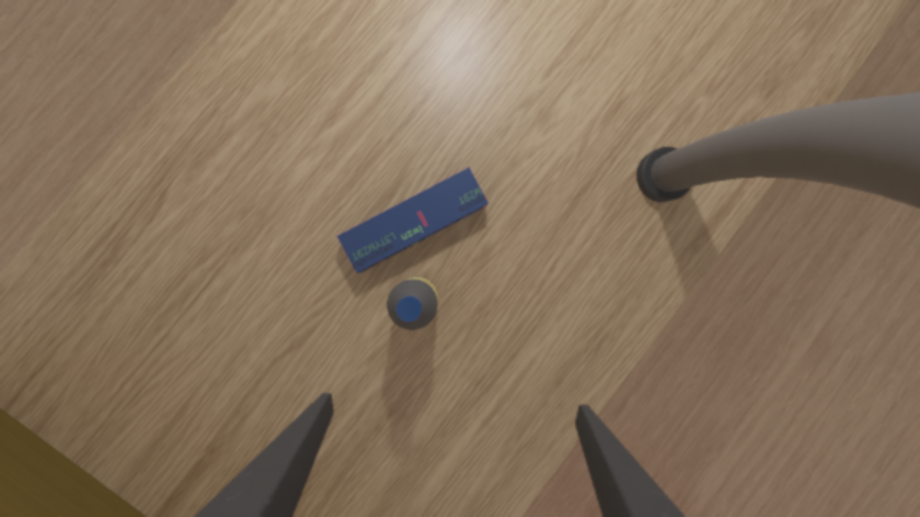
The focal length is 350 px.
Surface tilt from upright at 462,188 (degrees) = 90
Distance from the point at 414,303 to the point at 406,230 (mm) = 153
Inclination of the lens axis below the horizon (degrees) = 87
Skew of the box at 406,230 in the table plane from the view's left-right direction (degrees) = 28
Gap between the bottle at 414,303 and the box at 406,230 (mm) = 44
